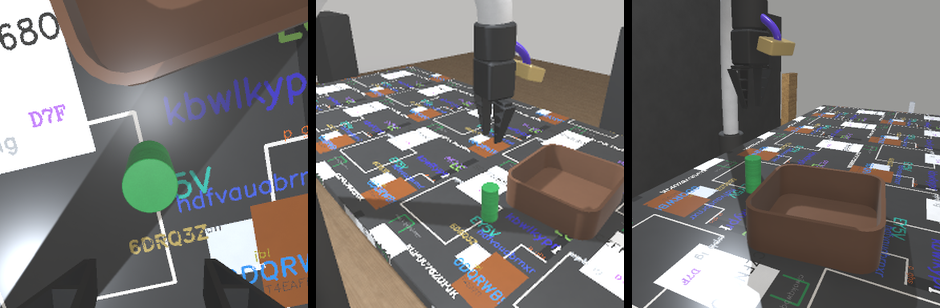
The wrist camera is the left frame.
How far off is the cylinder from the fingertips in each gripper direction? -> Left 0.0 centimeters, up 0.5 centimeters, forward 11.0 centimeters.
